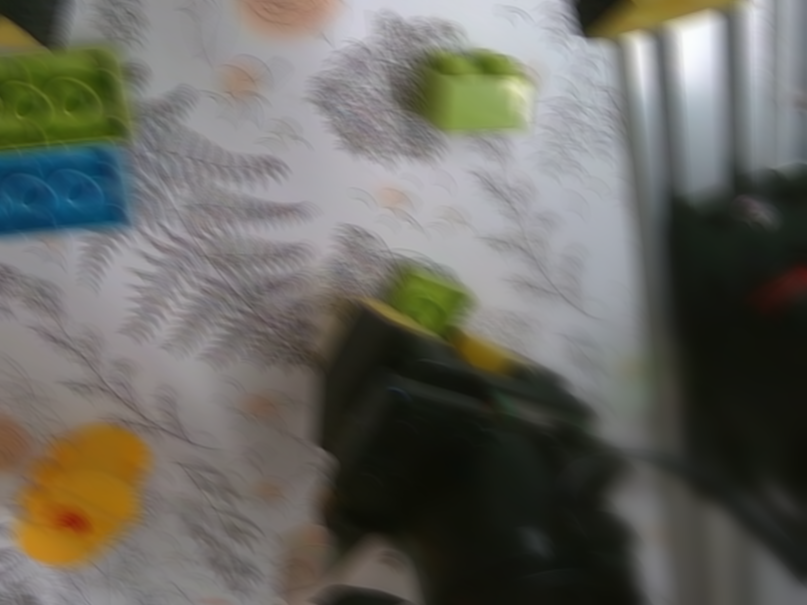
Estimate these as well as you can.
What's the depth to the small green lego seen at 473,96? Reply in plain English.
Judging by eye, the small green lego seen at 473,96 is 205 mm from the camera.
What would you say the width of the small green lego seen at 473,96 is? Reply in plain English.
The small green lego seen at 473,96 has a width of 27 mm.
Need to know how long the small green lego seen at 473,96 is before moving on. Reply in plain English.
In real life, the small green lego seen at 473,96 is about 42 mm long.
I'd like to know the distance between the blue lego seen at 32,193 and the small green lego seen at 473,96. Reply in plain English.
Measured point to point, the blue lego seen at 32,193 and the small green lego seen at 473,96 are 161 mm apart.
